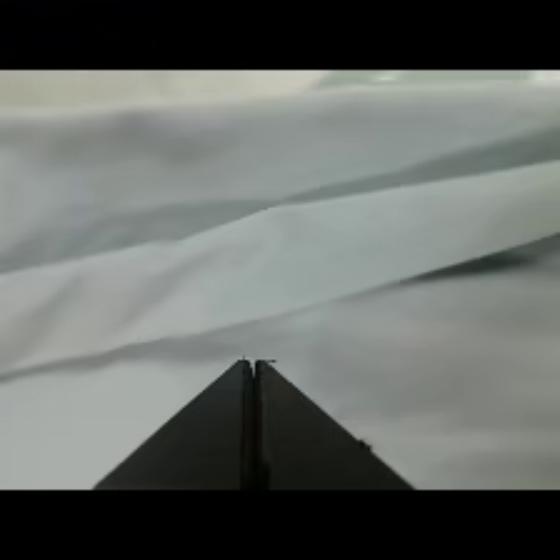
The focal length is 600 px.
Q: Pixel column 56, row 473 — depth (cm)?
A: 24.6 cm
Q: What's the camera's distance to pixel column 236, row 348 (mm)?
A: 285 mm
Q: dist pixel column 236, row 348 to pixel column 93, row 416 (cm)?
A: 7.2 cm
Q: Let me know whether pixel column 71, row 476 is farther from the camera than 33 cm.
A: nope
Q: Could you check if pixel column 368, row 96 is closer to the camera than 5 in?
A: nope
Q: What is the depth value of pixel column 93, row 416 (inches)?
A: 10.0 in
